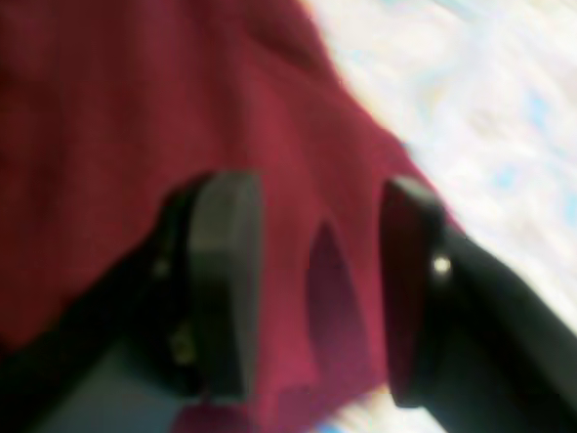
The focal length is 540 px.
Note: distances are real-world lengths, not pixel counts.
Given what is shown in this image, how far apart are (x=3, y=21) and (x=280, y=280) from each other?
5.41 inches

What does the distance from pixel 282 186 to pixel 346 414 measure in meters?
0.093

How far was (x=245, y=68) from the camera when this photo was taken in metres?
0.202

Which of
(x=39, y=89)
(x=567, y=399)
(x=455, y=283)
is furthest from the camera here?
(x=39, y=89)

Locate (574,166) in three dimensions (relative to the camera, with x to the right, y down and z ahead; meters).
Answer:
(0.122, -0.021, 0.224)

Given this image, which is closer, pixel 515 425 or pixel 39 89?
pixel 515 425

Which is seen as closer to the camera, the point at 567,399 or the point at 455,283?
the point at 567,399

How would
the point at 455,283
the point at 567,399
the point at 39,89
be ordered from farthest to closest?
the point at 39,89 → the point at 455,283 → the point at 567,399

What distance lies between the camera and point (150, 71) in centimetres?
19.4

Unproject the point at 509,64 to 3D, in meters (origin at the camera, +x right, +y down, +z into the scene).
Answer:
(0.093, -0.064, 0.225)

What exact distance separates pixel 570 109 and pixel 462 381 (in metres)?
0.187

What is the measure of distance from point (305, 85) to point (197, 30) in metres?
0.046

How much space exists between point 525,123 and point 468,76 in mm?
32

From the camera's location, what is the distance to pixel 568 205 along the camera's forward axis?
22.2 cm

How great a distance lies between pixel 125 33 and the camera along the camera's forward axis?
20.4cm

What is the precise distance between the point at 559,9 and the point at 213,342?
8.72 inches

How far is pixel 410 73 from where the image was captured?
0.722 feet

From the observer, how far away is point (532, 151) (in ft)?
0.731

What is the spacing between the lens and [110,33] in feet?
0.668

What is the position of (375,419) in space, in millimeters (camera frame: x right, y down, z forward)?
(35, 81, 207)

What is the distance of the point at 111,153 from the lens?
0.183 meters

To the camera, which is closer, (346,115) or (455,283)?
(455,283)

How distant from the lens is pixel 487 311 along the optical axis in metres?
0.075
